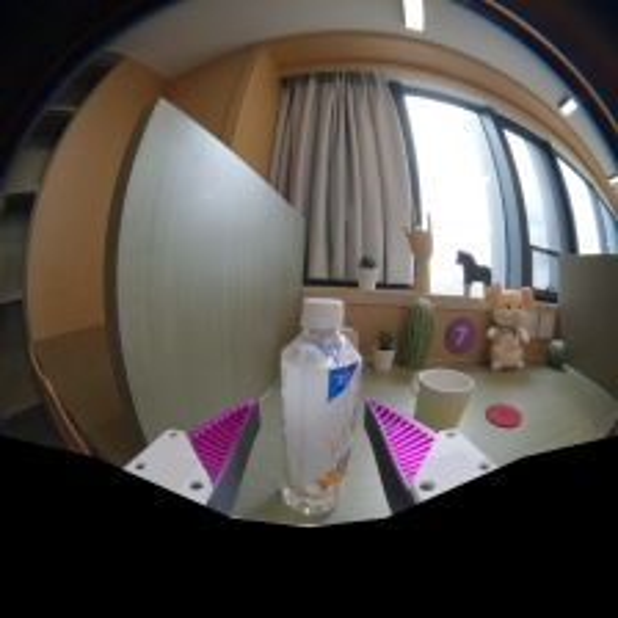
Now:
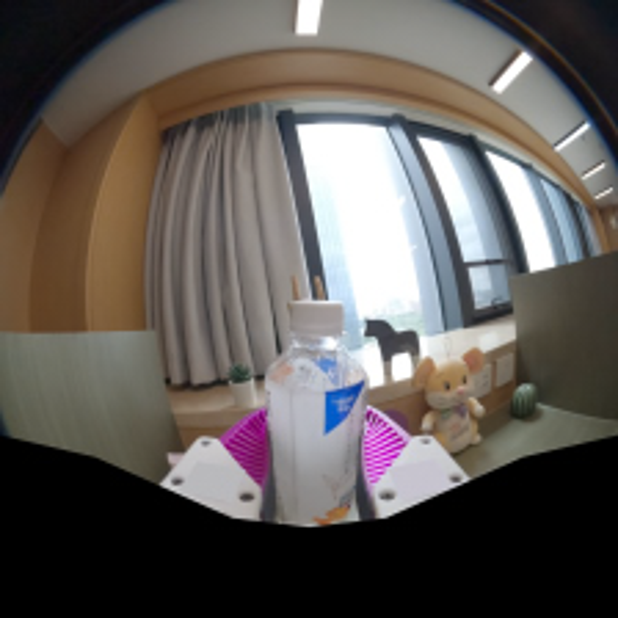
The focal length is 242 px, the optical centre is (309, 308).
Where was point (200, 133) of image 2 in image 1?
[321, 86]
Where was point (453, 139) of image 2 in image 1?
[533, 140]
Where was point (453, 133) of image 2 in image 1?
[533, 136]
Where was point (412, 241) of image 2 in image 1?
[492, 213]
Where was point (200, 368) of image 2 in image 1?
[319, 266]
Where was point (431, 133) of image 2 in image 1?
[515, 130]
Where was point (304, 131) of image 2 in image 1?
[411, 101]
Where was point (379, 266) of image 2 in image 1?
[464, 225]
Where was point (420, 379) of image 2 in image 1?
[491, 298]
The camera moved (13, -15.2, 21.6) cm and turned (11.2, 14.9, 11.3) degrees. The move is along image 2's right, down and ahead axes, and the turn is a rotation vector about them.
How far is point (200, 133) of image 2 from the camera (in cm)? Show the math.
In image 1: (321, 86)
Lens distortion: too large to triangulate
Estimated depth ≈ 89.4 cm
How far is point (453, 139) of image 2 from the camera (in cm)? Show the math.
In image 1: (533, 140)
Lens distortion: too large to triangulate
Estimated depth ≈ 130.1 cm
